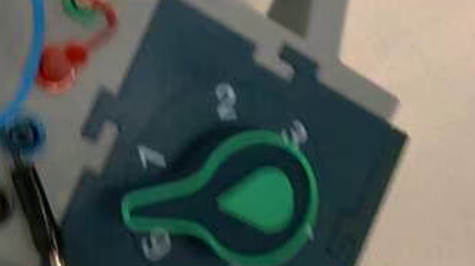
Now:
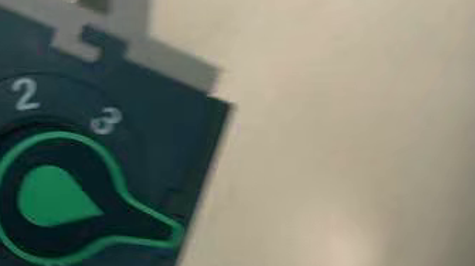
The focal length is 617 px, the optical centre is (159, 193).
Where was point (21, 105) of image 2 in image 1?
[221, 111]
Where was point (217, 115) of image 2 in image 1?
[394, 144]
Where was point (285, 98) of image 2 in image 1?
[422, 156]
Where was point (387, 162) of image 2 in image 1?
out of view
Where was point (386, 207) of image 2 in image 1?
out of view
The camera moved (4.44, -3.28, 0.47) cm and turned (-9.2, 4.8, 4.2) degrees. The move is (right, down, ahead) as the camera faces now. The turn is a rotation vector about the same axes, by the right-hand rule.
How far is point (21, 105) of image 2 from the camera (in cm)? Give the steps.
In image 1: (221, 111)
Lens distortion: small
With the camera's turn undone = (221, 111) rotated by (9.2, -4.8, -4.2) degrees = (160, 5)
Disparity in x = 160 - 21 = 139 px
Pixels from centre = 160 - 159 = 1 px
Depth = (focal length * move right - pixels from centre * move ahead) / disparity = (617 * 4.44 - 1 * 0.47) / 139 = (2739.48 - 0.47) / 139 = 2739.01 / 139 = 19.7 cm
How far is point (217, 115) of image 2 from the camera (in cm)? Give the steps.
In image 1: (394, 144)
Lens distortion: small
With the camera's turn undone = (394, 144) rotated by (9.2, -4.8, -4.2) degrees = (334, 30)
Disparity in x = 334 - 217 = 117 px
Pixels from centre = 334 - 159 = 175 px
Depth = (focal length * move right - pixels from centre * move ahead) / disparity = (617 * 4.44 - 175 * 0.47) / 117 = (2739.48 - 82.25) / 117 = 2657.23 / 117 = 22.7 cm
